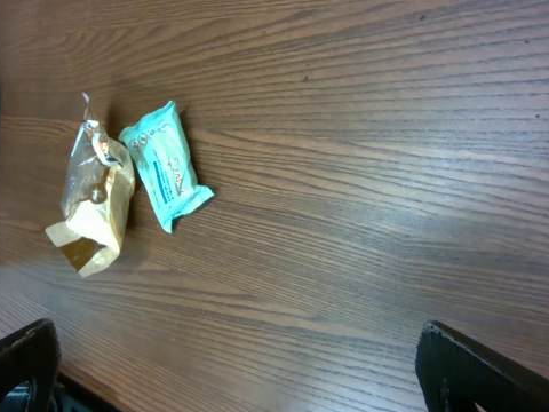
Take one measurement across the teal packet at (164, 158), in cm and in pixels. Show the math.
Physical span ≈ 12.1 cm
Endpoints: (144, 116), (191, 212)
Apparent span = √((191 − 144)² + (212 − 116)²) = 107 px
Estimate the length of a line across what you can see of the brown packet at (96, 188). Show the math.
Physical span ≈ 6.9 cm
Endpoints: (67, 180), (129, 198)
Apparent span = √((129 − 67)² + (198 − 180)²) = 65 px
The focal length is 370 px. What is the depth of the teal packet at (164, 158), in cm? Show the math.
Depth = focal length × physical span / apparent span = 370 × 12.1 / 107 = 41.8 cm
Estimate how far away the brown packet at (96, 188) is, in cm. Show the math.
Depth = focal length × physical span / apparent span = 370 × 6.9 / 65 = 39.3 cm
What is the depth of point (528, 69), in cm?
26.7
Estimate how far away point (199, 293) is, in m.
0.417
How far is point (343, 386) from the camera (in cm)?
33.6
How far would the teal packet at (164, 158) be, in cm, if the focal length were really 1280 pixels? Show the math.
Depth = focal length × physical span / apparent span = 1280 × 12.1 / 107 = 144.7 cm
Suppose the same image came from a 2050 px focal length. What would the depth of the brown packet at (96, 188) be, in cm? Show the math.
Depth = focal length × physical span / apparent span = 2050 × 6.9 / 65 = 217.6 cm
